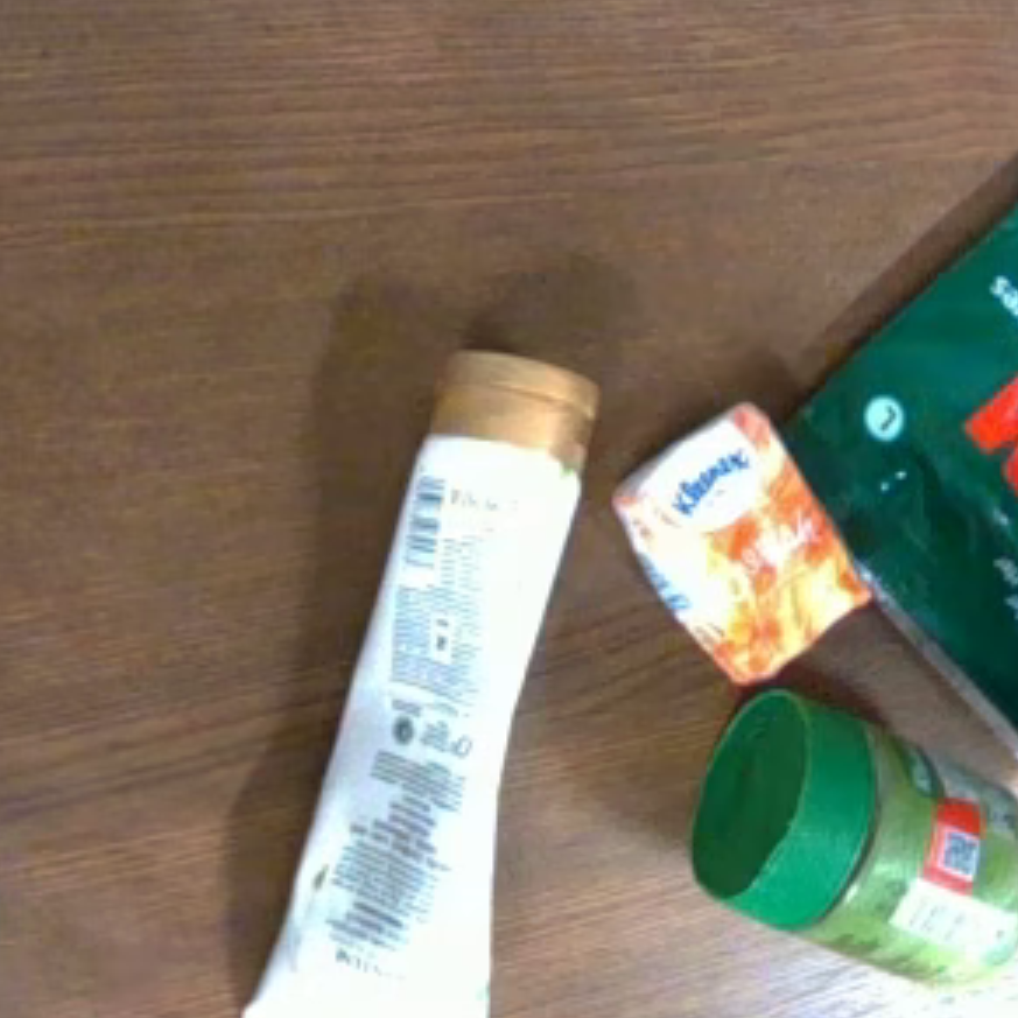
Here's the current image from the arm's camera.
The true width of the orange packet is 5.7 centimetres.
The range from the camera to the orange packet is 35.2 centimetres.
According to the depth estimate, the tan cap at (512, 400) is 32.2 centimetres from the camera.
